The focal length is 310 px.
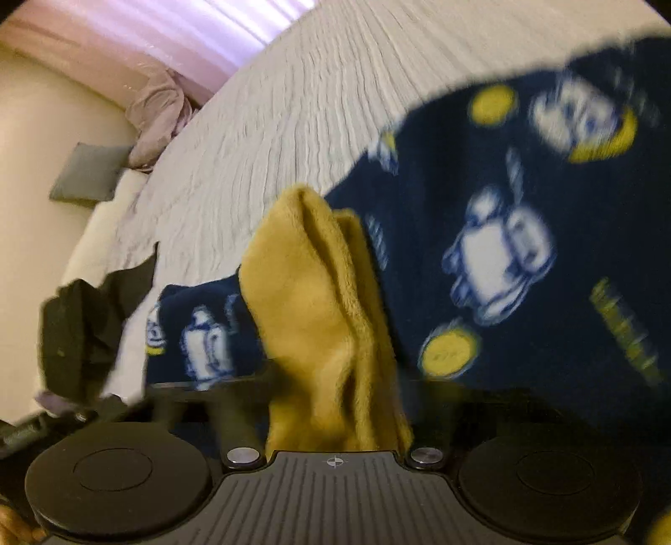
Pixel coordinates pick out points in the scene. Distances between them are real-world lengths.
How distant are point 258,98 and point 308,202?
588mm

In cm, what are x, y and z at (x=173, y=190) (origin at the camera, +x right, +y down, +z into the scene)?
(-43.7, -27.1, 74.1)

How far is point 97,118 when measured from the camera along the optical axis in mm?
1411

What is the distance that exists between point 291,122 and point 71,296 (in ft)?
2.28

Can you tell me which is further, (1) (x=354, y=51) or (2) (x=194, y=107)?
(2) (x=194, y=107)

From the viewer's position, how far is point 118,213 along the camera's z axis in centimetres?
126.8

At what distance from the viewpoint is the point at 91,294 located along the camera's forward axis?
2.159ft

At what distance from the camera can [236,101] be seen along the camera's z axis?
689mm

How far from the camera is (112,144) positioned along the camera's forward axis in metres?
1.50

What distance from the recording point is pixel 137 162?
1346mm

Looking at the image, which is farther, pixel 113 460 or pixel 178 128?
pixel 178 128

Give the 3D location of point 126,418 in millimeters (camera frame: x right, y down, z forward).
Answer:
(-55, 34, 65)

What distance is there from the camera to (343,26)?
456 millimetres

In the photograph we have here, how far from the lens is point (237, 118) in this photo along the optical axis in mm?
601

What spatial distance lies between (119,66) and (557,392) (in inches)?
88.92

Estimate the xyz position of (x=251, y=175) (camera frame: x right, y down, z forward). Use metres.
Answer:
(-0.116, -0.161, 0.407)

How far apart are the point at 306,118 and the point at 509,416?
0.40 metres

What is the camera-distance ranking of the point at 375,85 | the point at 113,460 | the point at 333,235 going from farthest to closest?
the point at 375,85, the point at 333,235, the point at 113,460

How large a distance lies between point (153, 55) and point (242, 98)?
4.259 feet

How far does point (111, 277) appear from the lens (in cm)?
75.5

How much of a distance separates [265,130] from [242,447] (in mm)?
492

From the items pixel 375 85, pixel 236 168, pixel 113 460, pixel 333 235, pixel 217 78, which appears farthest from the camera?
pixel 217 78

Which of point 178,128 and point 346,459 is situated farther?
point 178,128
